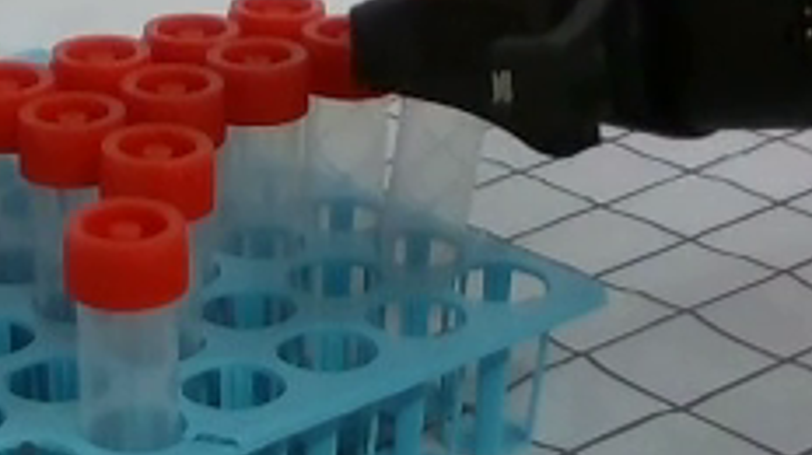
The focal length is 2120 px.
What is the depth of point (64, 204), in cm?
56.8
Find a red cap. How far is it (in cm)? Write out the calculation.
Position in the image: (127, 264)
Endpoints: (64, 253), (190, 253)
Apparent size = 190 − 64 = 126 px
Physical size ≈ 2.9 cm
Depth = focal length × physical size / apparent size = 2120 × 2.9 / 126 = 48.8 cm
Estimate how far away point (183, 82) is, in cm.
58.3
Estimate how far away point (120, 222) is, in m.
0.51
